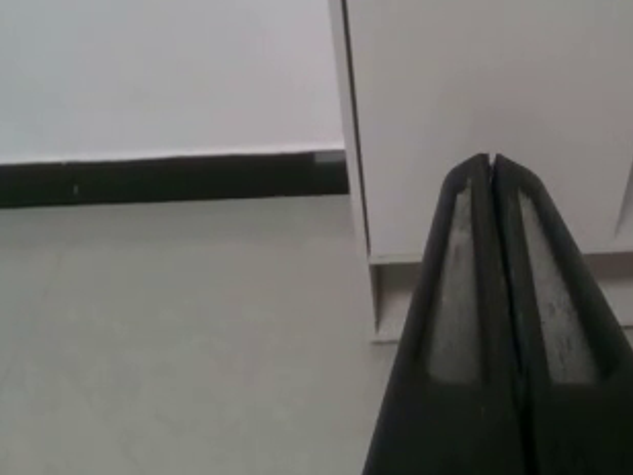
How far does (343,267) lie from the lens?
900 millimetres

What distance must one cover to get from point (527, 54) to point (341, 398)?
43.8 centimetres

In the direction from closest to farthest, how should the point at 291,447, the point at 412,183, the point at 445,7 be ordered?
1. the point at 445,7
2. the point at 412,183
3. the point at 291,447

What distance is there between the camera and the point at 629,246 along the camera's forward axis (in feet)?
2.220

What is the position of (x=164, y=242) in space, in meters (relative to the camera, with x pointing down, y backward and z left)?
(0.005, -0.970, 0.201)

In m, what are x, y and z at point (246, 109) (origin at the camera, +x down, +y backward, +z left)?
(-0.171, -0.918, 0.089)

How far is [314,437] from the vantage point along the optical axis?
74.5cm

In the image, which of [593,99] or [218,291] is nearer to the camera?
[593,99]

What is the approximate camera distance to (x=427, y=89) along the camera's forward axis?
21.23 inches

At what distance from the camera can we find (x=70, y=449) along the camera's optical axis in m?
0.779

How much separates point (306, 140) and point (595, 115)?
465mm

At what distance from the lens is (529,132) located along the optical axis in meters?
0.570

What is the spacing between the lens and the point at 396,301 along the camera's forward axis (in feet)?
2.692

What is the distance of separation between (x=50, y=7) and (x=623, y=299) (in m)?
0.769

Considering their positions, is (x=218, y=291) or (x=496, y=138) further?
(x=218, y=291)

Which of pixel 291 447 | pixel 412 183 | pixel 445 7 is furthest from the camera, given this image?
pixel 291 447

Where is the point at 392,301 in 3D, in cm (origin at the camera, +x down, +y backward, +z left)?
(7.8, -82.3, -9.4)

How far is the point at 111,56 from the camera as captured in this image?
0.880 meters

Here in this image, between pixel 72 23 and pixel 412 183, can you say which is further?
pixel 72 23

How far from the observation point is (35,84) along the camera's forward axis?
0.918 m

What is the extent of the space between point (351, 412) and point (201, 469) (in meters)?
0.163

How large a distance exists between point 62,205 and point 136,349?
0.976 ft

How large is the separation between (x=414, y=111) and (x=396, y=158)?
0.052 meters
